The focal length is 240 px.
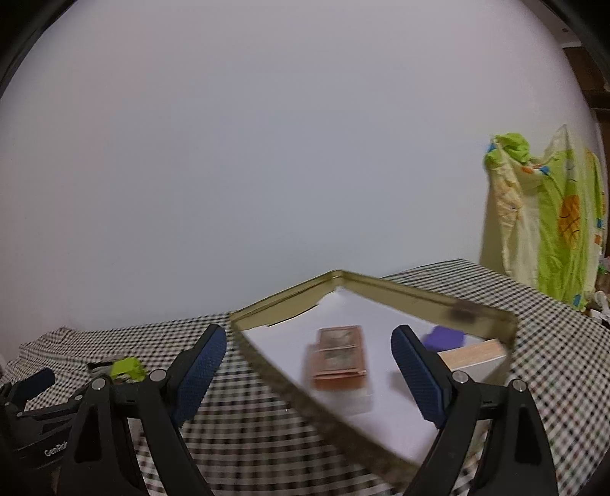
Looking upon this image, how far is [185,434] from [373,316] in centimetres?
26.9

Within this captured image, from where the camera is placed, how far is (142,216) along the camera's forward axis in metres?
0.334

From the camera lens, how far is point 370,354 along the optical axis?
0.239 m

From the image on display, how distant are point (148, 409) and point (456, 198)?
1.878 ft

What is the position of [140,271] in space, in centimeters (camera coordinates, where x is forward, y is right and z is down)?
(35.6, -31.3, 1.7)

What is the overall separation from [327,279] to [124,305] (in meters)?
0.406

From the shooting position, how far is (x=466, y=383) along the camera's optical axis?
0.199 ft

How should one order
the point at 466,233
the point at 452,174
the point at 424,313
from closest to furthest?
the point at 424,313, the point at 452,174, the point at 466,233

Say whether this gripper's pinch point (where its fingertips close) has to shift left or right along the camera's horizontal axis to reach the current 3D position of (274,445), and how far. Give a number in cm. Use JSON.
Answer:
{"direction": "left", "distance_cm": 2.8}

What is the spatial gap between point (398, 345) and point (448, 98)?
56.0cm

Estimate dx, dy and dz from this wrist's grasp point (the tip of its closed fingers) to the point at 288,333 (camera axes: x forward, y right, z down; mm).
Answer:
(172, -27, 58)

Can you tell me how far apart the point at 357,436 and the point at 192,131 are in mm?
438

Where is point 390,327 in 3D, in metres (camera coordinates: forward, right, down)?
(0.277, 0.105, 0.082)

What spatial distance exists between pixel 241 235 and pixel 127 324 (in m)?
0.319

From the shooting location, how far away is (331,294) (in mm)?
374

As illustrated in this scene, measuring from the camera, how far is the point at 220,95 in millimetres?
300

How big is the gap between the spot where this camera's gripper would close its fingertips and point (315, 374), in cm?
6.4

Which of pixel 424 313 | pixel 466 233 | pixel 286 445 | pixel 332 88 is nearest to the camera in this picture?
pixel 286 445

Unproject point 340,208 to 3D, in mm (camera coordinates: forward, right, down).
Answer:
(396, 56, -92)

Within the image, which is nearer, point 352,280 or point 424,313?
point 424,313

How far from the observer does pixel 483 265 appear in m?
0.501

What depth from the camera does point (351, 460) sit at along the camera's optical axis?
0.126m

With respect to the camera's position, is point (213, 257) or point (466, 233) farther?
point (466, 233)

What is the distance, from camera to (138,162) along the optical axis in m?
0.306

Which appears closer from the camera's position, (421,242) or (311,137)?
(311,137)

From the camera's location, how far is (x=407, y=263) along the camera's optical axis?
45.2cm

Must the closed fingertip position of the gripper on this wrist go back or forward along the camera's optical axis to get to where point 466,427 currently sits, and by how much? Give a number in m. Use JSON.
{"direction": "back", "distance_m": 0.087}
